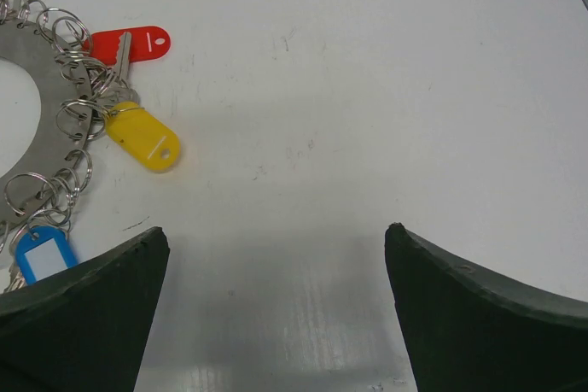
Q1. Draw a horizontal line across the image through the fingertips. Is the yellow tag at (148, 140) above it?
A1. yes

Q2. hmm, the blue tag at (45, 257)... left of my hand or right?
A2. left

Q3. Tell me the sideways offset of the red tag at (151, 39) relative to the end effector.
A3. 72 millimetres left

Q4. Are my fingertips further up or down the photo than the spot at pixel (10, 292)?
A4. up

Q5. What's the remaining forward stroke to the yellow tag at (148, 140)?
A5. 50 millimetres

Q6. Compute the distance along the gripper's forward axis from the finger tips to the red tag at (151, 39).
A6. 119 millimetres

